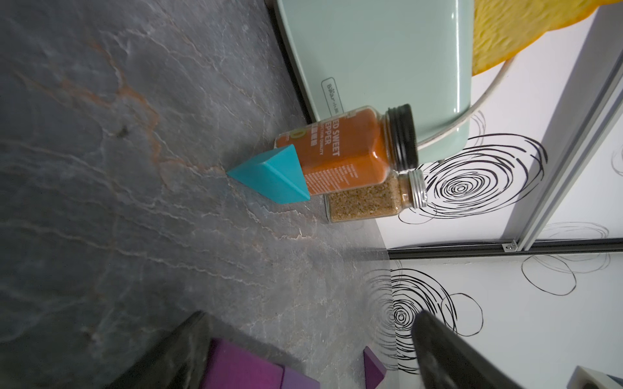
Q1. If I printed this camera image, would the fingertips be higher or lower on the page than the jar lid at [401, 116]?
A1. Lower.

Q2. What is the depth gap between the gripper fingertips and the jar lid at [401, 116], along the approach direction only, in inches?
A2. ~3.2 inches.

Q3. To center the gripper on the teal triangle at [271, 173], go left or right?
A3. Left.

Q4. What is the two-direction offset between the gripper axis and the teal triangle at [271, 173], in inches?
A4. 0.9 inches to the left, then 1.6 inches up.

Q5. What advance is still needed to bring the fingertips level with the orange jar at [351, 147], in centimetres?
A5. ~8.0 centimetres.

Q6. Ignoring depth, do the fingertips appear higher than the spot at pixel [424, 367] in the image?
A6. Yes.

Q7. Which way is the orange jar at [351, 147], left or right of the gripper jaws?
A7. Right.

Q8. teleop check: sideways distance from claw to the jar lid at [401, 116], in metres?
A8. 0.058 metres to the right.

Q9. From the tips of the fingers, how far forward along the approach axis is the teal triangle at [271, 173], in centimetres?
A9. ~5.7 centimetres.

